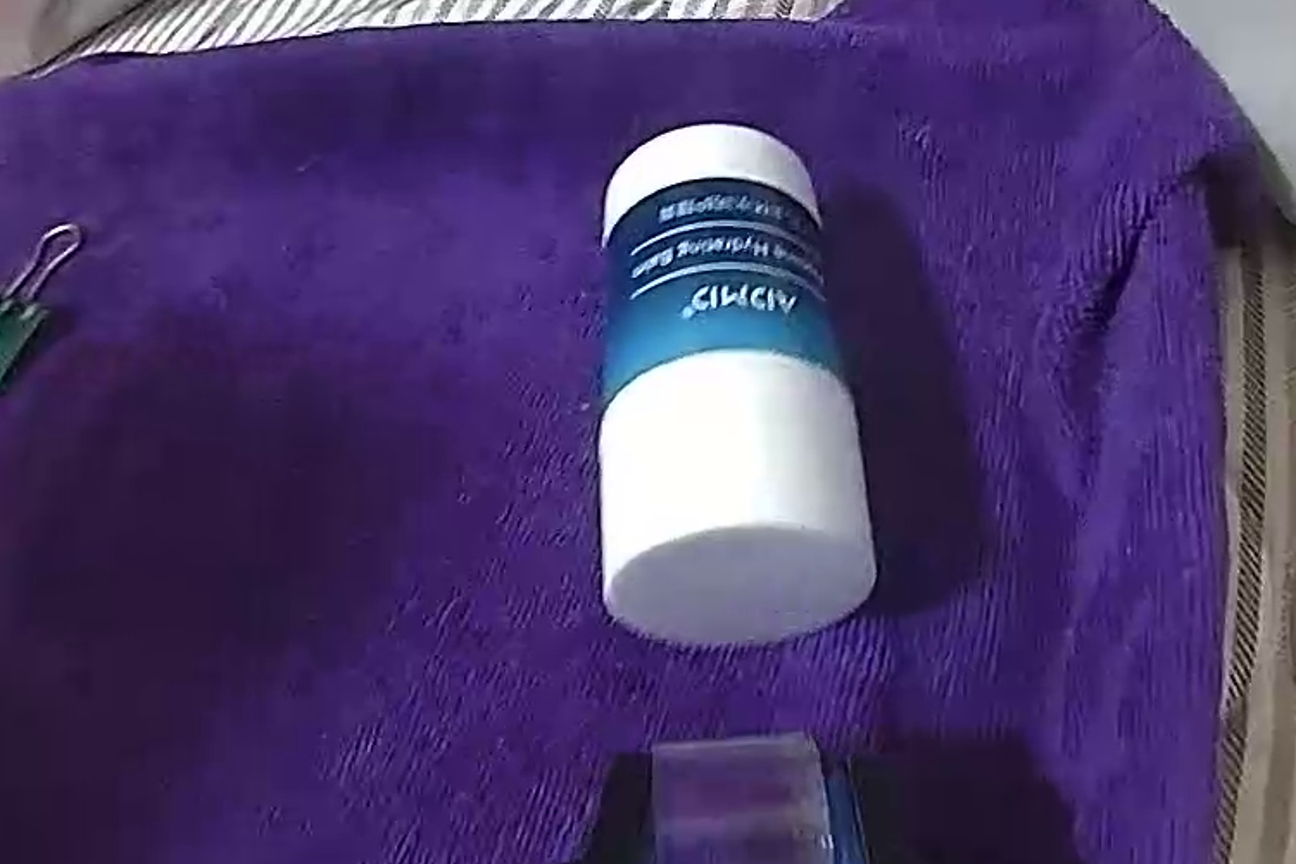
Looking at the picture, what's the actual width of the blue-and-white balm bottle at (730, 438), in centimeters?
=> 3.3 cm
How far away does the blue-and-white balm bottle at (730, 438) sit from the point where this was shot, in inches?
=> 5.2 in
